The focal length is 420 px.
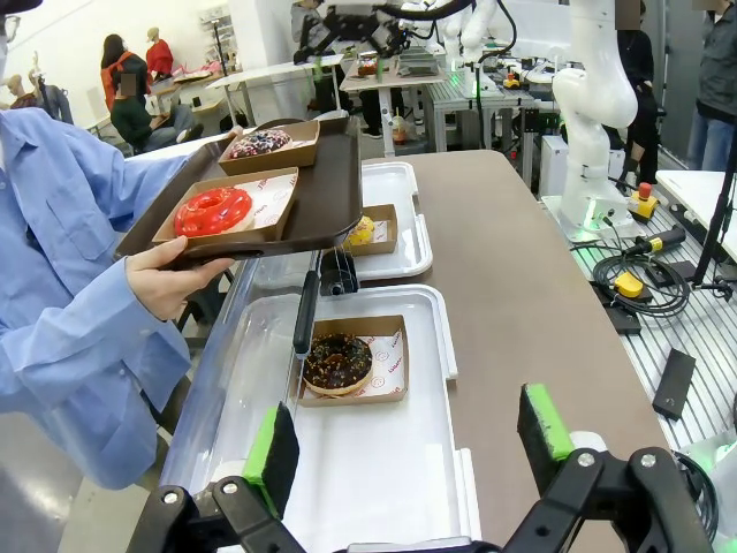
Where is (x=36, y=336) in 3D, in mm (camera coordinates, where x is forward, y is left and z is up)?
(313, 323, -53)

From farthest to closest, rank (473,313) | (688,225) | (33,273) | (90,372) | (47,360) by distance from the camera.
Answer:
(688,225) → (473,313) → (33,273) → (90,372) → (47,360)

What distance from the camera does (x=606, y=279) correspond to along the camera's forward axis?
0.804m

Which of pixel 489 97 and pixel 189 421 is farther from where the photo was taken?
pixel 489 97

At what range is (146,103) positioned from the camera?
3.773 metres

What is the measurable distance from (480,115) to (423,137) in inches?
28.07

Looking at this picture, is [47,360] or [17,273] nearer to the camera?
[47,360]

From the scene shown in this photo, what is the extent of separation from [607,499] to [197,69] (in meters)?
4.980

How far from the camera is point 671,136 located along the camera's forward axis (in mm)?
2956

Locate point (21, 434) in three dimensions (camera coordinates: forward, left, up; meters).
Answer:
(1.483, 1.761, -0.776)

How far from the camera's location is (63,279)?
422 millimetres

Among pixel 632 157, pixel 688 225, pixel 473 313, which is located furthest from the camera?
pixel 632 157

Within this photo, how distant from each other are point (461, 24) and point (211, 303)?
227.4 cm

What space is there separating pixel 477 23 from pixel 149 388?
2.647 meters

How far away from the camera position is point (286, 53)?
3.762 metres

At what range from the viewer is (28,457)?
4.519 feet

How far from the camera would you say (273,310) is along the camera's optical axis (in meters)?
0.620

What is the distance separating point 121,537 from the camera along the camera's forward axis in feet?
3.658

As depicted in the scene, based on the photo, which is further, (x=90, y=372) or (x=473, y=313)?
(x=473, y=313)

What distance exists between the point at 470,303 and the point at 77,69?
532.8cm

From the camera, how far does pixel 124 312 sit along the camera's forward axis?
34.8 cm

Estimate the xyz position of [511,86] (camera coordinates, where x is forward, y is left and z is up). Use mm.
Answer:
(2303, -898, 1217)

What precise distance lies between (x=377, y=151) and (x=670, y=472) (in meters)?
3.913
